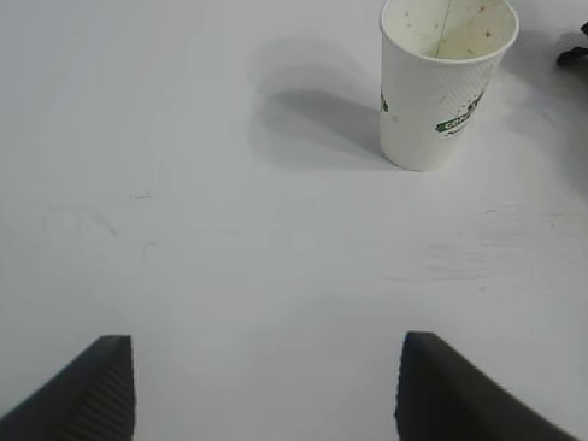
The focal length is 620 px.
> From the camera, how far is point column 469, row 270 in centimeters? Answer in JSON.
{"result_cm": 43.6}
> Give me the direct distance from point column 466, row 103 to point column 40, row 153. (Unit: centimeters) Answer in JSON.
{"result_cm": 33.0}
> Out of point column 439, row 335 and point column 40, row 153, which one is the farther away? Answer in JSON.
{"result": "point column 40, row 153"}
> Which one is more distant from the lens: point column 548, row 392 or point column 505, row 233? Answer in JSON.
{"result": "point column 505, row 233"}
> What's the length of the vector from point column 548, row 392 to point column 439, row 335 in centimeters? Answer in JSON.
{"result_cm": 7.1}
